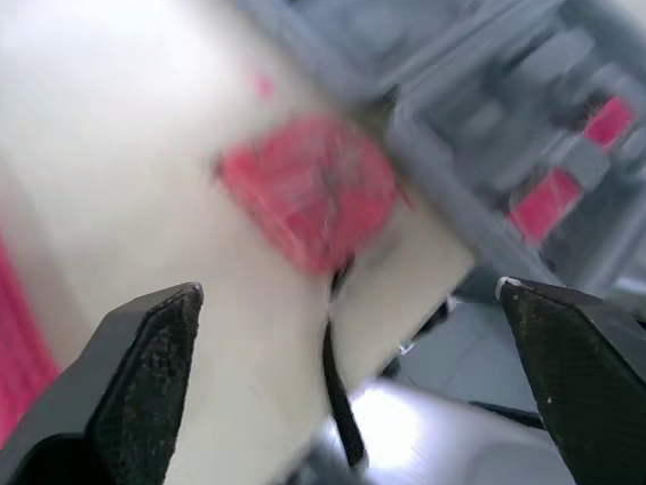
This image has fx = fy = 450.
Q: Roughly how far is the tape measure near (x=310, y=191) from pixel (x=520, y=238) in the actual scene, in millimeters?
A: 90
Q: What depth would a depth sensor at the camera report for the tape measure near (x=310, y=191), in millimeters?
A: 177
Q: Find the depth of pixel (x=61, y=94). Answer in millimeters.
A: 168
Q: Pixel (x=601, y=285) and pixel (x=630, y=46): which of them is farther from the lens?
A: pixel (x=630, y=46)
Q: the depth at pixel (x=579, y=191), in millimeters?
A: 205
